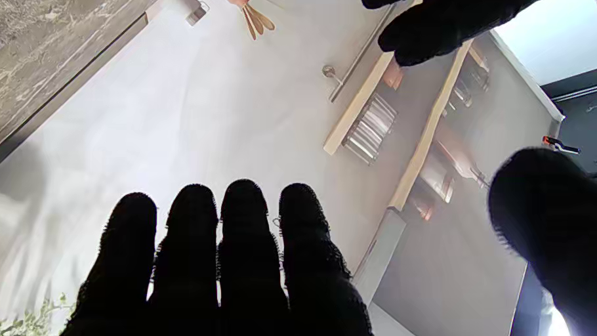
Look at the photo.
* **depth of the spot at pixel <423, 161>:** 33.9 in.
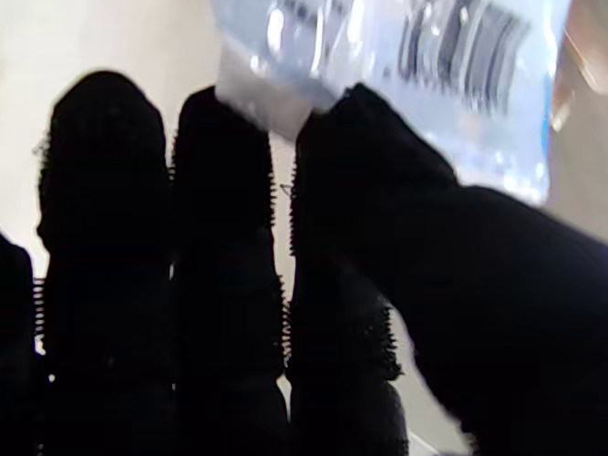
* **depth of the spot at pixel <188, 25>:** 22.0 in.
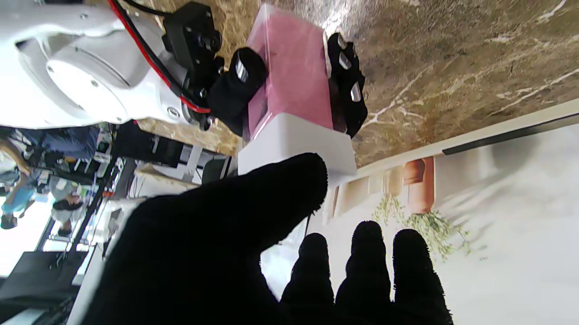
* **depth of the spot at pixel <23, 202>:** 89.7 in.
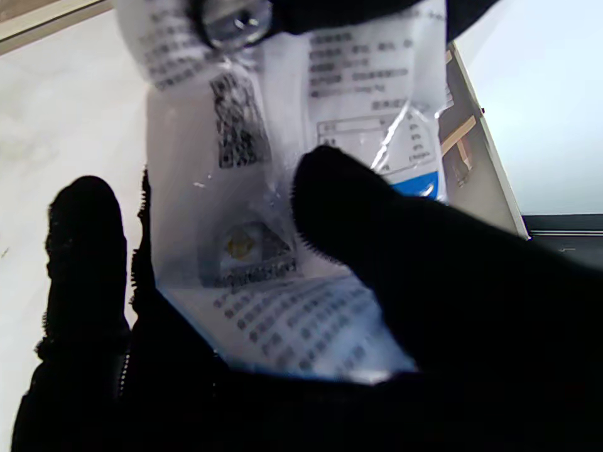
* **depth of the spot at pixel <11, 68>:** 17.8 in.
